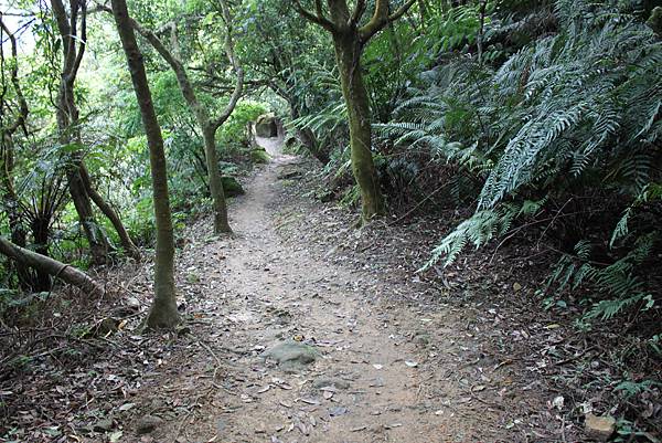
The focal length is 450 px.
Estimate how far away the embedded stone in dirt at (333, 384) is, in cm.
356.6
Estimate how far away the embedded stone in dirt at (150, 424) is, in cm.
303.3
